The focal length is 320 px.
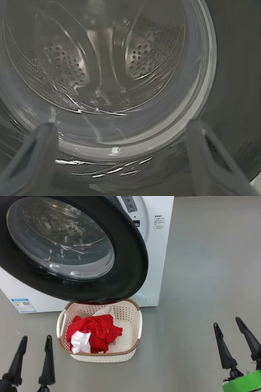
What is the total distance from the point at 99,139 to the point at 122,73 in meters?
0.107

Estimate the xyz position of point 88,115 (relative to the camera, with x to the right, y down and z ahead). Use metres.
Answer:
(-0.067, 0.028, 0.511)

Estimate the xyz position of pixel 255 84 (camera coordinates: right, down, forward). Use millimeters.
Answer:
(145, -15, 373)

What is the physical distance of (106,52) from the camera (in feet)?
1.560

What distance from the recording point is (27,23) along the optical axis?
444 mm

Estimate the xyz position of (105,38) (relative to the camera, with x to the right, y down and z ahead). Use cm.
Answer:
(-3.7, -8.6, 46.6)

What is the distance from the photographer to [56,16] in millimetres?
446

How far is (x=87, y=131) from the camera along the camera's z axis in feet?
1.662

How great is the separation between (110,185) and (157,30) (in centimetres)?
22.7

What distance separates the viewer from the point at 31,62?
18.68 inches

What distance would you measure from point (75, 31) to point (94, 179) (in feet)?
0.702

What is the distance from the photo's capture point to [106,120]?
50.6 centimetres

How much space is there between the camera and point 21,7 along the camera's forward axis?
42.7 cm

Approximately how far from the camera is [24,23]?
1.451 ft

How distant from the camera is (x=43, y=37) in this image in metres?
0.460
